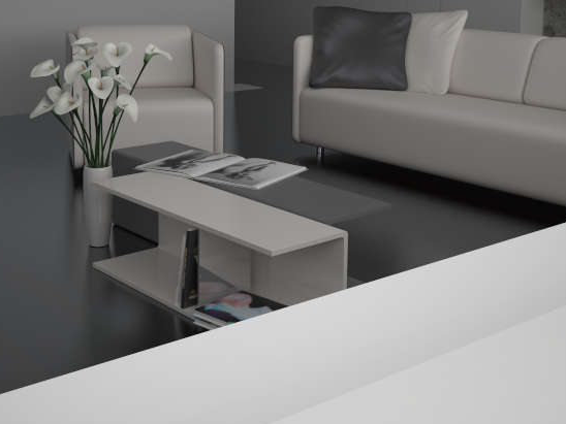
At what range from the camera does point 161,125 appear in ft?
14.8

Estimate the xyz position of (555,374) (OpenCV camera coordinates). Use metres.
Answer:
(0.13, 0.08, 0.45)

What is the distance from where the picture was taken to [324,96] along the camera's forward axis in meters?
4.88

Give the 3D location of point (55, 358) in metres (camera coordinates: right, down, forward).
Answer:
(-0.63, 0.40, 2.60)

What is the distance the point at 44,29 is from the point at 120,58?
3.24 metres

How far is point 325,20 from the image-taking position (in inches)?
197

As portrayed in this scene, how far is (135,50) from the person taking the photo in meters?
4.97

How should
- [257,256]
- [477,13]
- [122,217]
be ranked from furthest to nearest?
[477,13], [122,217], [257,256]

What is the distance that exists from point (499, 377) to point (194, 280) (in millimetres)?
2484

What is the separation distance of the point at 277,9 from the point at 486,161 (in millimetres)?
5120

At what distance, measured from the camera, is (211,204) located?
2956 mm

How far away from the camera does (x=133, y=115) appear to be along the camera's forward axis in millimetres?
3275

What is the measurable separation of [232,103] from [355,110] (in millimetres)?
2145

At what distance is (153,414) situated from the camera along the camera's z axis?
0.53 meters

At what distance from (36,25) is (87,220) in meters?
3.05

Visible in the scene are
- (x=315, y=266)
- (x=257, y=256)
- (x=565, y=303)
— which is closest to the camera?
(x=565, y=303)

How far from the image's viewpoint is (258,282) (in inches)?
120

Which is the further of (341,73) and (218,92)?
(341,73)

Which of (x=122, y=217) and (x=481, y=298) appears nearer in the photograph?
(x=481, y=298)

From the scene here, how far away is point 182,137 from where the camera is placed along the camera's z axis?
455cm

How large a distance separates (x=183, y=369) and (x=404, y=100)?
411 cm

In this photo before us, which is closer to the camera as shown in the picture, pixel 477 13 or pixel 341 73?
pixel 341 73

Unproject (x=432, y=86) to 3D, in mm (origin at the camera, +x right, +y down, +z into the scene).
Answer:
(807, -679, 4887)
